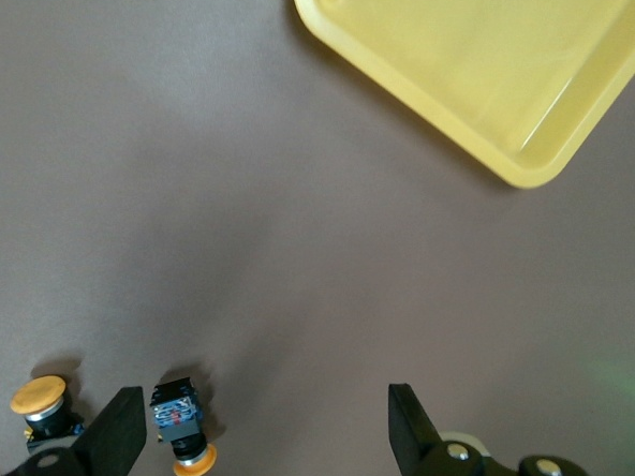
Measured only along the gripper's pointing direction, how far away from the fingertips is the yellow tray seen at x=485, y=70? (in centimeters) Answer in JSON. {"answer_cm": 19}
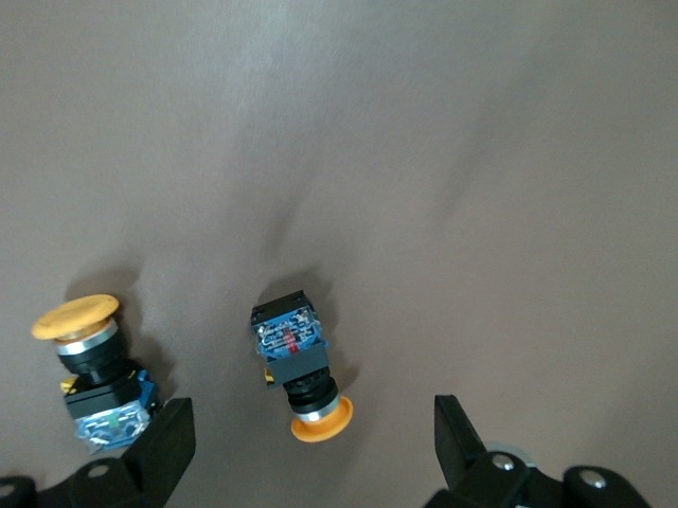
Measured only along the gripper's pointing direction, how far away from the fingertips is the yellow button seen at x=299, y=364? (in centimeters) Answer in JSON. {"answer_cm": 6}
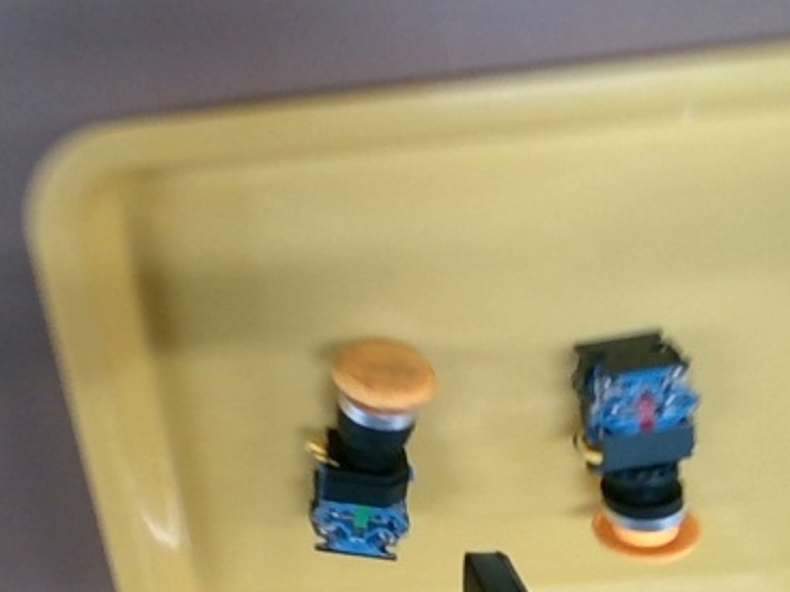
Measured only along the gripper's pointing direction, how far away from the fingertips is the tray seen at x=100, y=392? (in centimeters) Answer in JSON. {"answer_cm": 14}
